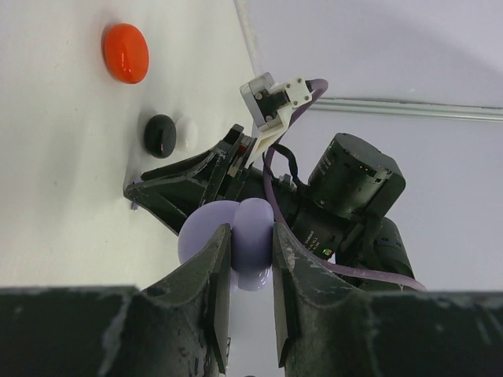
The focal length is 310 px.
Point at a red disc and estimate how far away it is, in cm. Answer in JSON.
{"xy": [124, 46], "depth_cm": 25.1}
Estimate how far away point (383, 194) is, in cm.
25.6
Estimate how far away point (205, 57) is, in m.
0.480
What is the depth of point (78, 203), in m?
0.242
